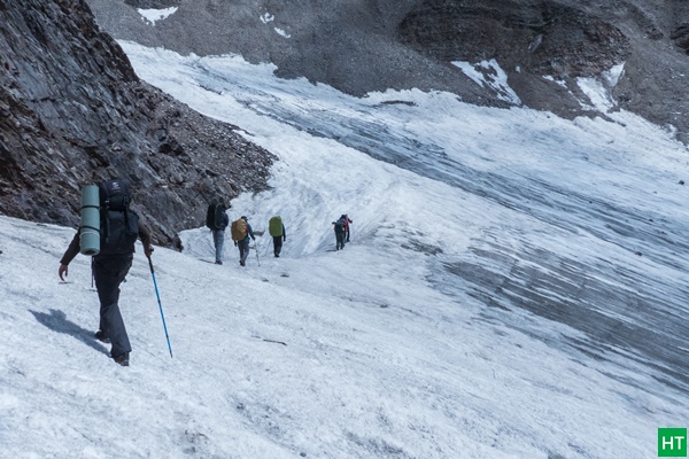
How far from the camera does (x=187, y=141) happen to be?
26.9 m

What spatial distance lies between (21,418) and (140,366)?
189cm

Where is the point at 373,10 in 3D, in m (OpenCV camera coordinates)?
(3.09, -23.05, 66.75)

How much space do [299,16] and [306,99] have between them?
18.3m

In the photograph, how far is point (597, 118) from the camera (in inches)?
2053

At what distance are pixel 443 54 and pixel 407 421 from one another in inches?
2310

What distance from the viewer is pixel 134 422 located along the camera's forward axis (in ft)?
16.1

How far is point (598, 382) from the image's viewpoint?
12.2 meters

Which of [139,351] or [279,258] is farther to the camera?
[279,258]

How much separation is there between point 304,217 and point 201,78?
75.2 ft

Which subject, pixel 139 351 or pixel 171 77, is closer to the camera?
pixel 139 351

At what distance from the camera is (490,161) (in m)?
39.7

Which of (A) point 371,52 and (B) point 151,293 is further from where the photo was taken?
(A) point 371,52

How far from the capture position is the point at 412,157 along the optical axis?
36.1 m

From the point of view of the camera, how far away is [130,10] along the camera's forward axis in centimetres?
5288

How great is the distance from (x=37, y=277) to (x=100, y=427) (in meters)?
4.26

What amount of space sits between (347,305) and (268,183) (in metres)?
14.4

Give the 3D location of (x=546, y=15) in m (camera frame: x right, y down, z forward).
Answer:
(20.82, -22.12, 65.44)

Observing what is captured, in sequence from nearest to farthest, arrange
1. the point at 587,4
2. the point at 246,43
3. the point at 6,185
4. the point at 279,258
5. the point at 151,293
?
the point at 151,293 → the point at 6,185 → the point at 279,258 → the point at 246,43 → the point at 587,4

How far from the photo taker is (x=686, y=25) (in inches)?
2613

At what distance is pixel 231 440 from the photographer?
5.26 metres

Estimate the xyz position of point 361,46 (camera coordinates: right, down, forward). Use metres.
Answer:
(1.54, -16.90, 58.44)

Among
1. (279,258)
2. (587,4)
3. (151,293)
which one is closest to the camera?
(151,293)
